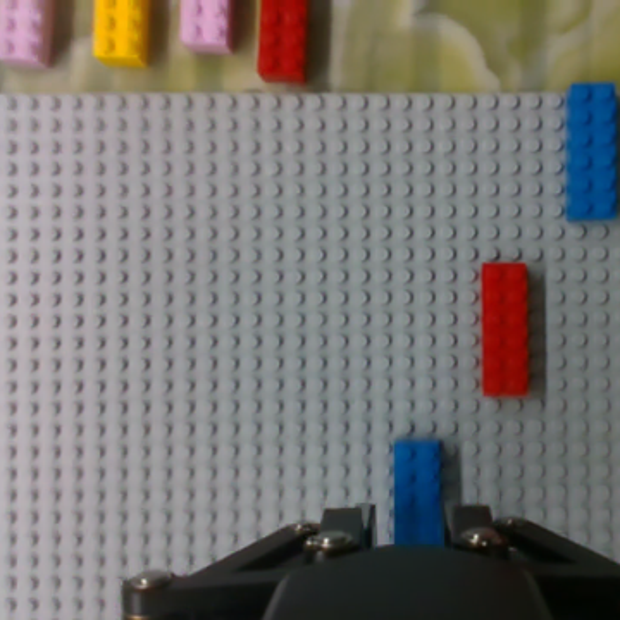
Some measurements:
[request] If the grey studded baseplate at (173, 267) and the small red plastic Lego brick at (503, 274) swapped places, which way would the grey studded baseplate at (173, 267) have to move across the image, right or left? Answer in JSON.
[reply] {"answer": "right"}
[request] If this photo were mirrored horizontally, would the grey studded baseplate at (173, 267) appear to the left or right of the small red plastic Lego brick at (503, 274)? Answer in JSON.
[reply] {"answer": "right"}
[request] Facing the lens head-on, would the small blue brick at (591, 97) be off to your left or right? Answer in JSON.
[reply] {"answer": "left"}
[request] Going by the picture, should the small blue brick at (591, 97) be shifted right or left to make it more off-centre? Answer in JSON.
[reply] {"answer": "right"}
